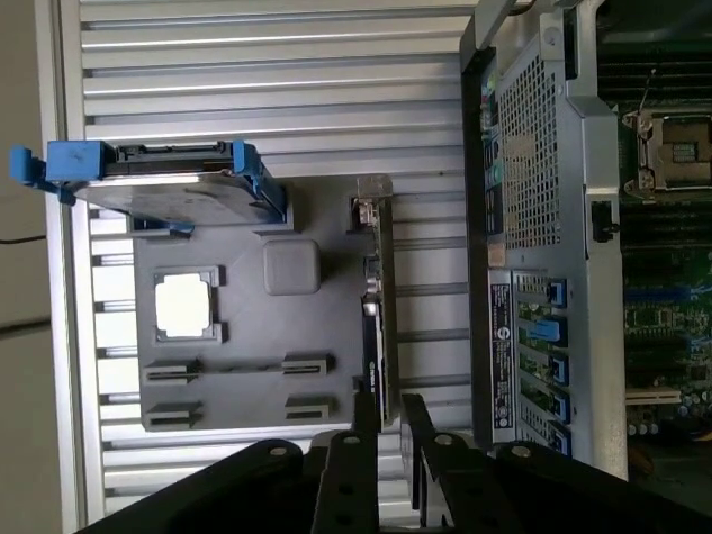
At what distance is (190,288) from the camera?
35.4cm

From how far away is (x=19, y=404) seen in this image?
1081 millimetres

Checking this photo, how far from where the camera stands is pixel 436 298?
377mm

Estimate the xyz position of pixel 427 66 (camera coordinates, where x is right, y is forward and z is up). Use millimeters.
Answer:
(62, 379, 171)

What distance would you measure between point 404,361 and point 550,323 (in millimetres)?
161

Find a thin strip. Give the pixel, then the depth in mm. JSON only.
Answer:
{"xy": [379, 306], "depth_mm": 298}

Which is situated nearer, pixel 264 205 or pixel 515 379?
pixel 264 205

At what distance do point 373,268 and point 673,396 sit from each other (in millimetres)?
263

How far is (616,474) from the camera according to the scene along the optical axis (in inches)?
8.15

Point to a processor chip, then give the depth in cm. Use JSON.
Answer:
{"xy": [182, 306], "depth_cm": 35.3}

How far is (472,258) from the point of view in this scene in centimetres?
35.9

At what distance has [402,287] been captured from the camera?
379 mm

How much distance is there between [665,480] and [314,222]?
0.318 m

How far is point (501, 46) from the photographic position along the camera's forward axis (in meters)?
0.315

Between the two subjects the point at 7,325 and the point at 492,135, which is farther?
the point at 7,325

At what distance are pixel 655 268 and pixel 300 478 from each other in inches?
14.42

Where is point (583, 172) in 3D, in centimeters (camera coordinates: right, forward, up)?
(10.7, 20.8, 4.5)

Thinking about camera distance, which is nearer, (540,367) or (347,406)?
(540,367)

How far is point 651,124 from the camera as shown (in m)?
0.353
